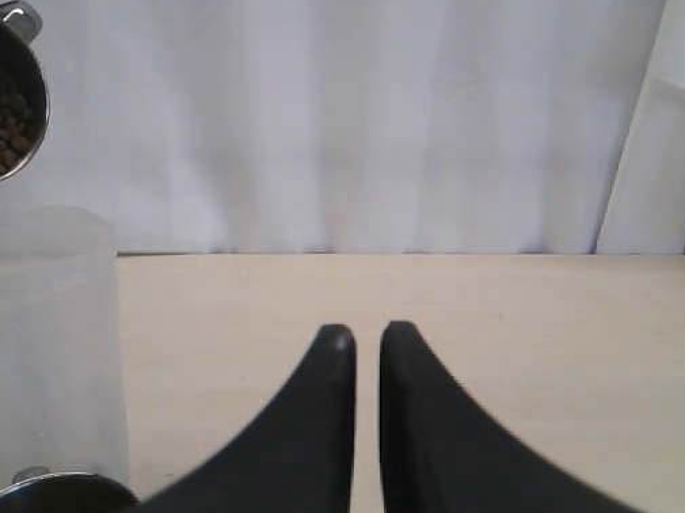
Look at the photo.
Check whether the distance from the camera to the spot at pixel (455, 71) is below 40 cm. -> No.
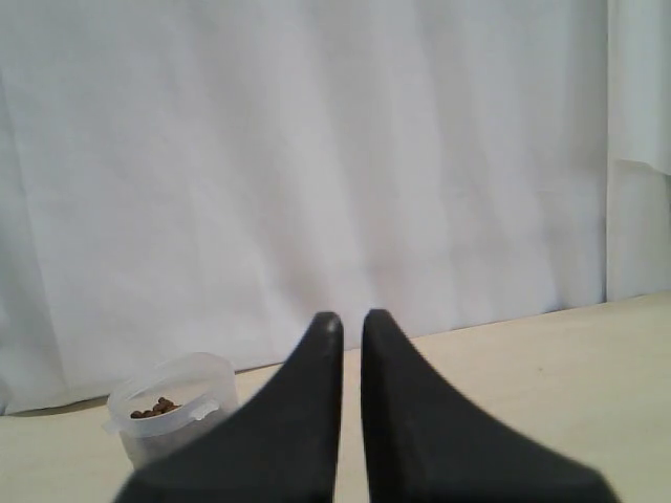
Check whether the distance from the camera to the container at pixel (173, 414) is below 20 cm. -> No.
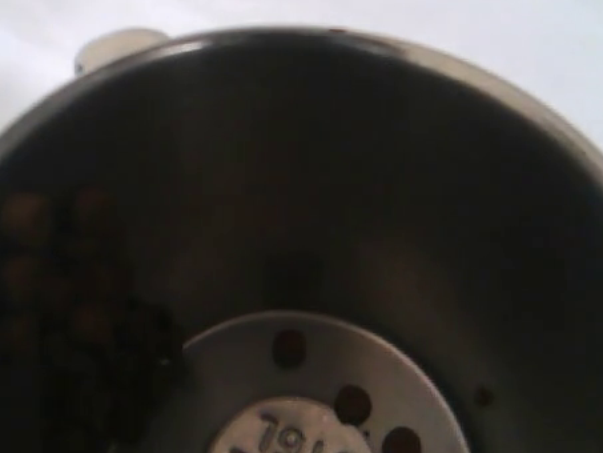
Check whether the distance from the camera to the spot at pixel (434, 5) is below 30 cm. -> No.
